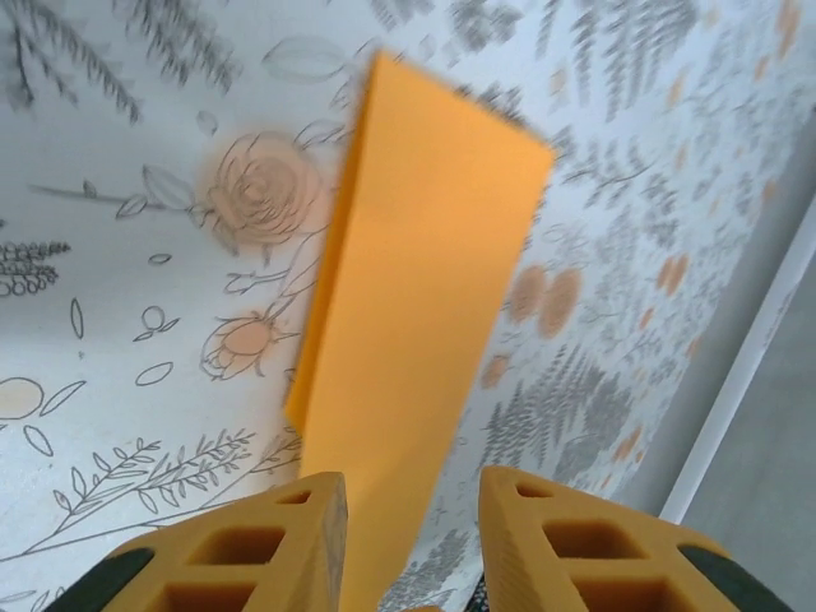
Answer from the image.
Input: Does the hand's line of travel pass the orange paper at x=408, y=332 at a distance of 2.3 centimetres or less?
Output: Yes.
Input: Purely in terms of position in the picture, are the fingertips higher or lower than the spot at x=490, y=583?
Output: Higher.
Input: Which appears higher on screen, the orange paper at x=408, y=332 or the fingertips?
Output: The orange paper at x=408, y=332.
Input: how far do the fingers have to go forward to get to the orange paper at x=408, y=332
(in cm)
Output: 8.5 centimetres.
